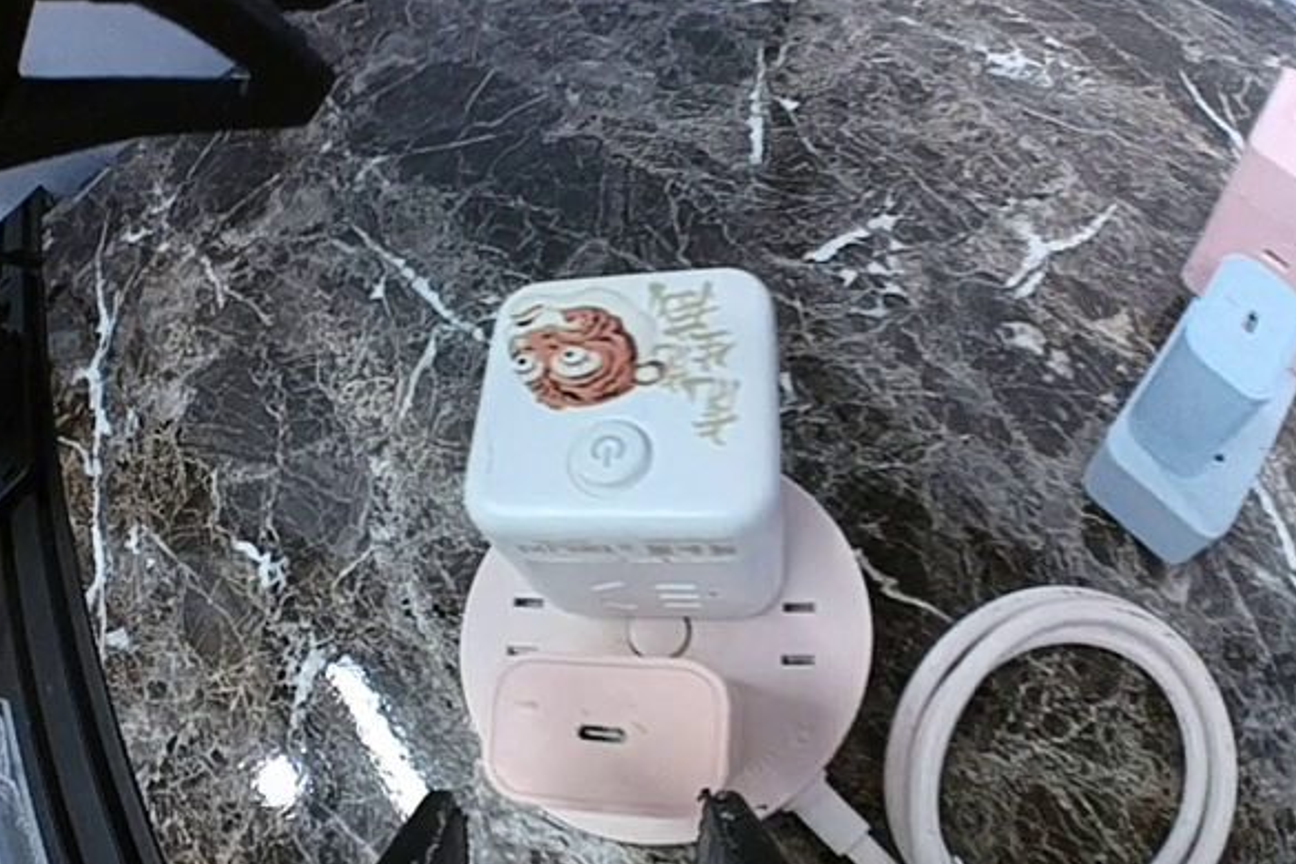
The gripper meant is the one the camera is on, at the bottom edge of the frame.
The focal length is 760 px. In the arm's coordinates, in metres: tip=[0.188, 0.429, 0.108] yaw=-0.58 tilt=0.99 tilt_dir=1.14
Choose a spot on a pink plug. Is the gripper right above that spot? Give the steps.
Pink plug: at (614, 732)
Spot straight below the gripper: (618, 828)
Offset right in the image ≈ 0.000 m
Offset up in the image ≈ 0.017 m
Image right, in the arm's axes = (cos(yaw), sin(yaw)) = (cos(-0.58), sin(-0.58)) = (0.836, -0.548)
Image up, in the arm's axes = (-sin(yaw), cos(yaw)) = (0.548, 0.836)
Move = offset right × image right + offset up × image up = 0.000 × (0.836, -0.548) + 0.017 × (0.548, 0.836) = (0.009, 0.014) m
Target = tip + move = (0.188, 0.429) + (0.009, 0.014) = (0.197, 0.443) m
Length of the move = √(0.009² + 0.014²) = 0.017 m
Lined up (within 0.02 m)? 0.017 < 0.02, so yes
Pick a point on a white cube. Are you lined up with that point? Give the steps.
White cube: at (625, 428)
Spot straight below the gripper: (618, 828)
Offset right in the image ≈ 0.006 m
Offset up in the image ≈ 0.065 m
Image right, in the arm's axes = (cos(yaw), sin(yaw)) = (cos(-0.58), sin(-0.58)) = (0.836, -0.548)
Image up, in the arm's axes = (-sin(yaw), cos(yaw)) = (0.548, 0.836)
Move = offset right × image right + offset up × image up = 0.006 × (0.836, -0.548) + 0.065 × (0.548, 0.836) = (0.041, 0.051) m
Target = tip + move = (0.188, 0.429) + (0.041, 0.051) = (0.229, 0.480) m
Length of the move = √(0.041² + 0.051²) = 0.065 m
Lined up (within 0.02 m)? 0.065 ≥ 0.02, so no
